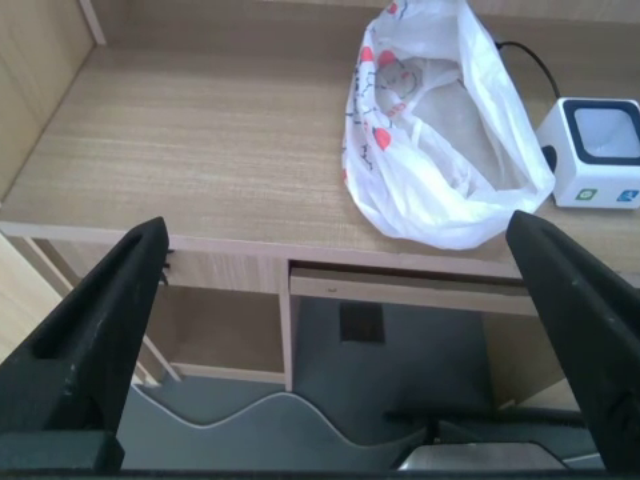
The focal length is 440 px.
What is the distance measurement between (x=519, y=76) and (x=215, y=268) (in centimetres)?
49.9

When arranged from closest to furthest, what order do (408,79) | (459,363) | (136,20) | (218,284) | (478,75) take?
(478,75), (218,284), (408,79), (136,20), (459,363)

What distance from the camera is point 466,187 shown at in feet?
1.616

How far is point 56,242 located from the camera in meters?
0.498

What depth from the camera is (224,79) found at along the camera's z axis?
0.595 m

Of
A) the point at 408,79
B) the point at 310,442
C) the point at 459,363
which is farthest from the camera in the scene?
the point at 459,363

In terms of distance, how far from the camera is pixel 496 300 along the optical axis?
0.571 meters

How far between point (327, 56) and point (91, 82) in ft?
1.075

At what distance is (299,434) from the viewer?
1004 millimetres

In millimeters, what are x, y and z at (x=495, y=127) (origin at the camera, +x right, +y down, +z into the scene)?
(188, -121, 485)

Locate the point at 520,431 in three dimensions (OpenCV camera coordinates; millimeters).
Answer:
(477, 456, 1063)

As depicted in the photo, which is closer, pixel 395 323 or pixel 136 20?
pixel 136 20

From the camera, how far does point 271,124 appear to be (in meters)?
0.549

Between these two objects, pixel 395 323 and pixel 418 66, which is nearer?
pixel 418 66

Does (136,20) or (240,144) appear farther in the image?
(136,20)

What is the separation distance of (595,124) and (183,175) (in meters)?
0.457

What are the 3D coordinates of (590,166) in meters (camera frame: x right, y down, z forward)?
(0.277, -0.076, 0.468)

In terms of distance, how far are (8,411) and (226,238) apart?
1.258ft

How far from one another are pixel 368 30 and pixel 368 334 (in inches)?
31.18

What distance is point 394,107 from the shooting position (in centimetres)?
57.2

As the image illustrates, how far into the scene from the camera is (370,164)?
0.455m

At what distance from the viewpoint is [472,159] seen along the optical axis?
1.724 ft

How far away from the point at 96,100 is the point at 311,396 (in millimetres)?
794
